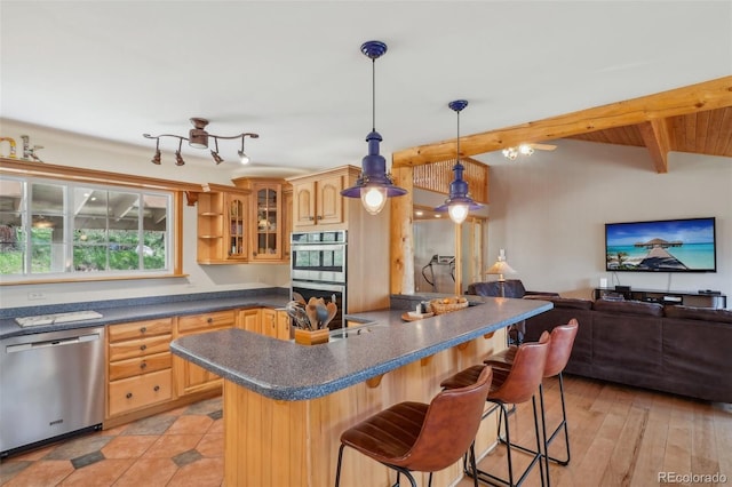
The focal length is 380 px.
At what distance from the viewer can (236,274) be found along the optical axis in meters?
4.72

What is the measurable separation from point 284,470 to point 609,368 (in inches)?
152

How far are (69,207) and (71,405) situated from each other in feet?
6.01

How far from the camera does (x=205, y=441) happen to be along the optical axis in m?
2.94

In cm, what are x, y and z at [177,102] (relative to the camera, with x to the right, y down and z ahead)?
(-131, -98, 262)

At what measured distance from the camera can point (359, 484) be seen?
5.85ft

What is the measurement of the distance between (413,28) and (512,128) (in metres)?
1.75

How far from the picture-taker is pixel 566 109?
2818mm

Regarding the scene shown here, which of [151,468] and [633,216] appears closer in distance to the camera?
[151,468]

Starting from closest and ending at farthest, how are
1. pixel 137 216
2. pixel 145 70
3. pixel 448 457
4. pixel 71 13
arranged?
1. pixel 448 457
2. pixel 71 13
3. pixel 145 70
4. pixel 137 216

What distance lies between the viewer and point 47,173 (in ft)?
10.8

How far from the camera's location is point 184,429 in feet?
10.3

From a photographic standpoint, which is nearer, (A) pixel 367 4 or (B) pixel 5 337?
(A) pixel 367 4

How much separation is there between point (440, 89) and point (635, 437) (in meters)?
3.03

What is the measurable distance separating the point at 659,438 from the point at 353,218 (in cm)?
298

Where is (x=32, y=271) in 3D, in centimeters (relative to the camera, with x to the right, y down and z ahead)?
(-299, 25, 338)

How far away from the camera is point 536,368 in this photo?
6.51ft

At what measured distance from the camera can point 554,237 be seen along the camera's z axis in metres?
7.36

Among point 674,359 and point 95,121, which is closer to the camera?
point 95,121

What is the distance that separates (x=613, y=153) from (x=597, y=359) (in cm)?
440

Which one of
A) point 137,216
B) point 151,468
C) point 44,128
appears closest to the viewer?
point 151,468

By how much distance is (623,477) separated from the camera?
7.98 ft

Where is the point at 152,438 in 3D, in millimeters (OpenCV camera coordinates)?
(-1700, 1554, 3000)
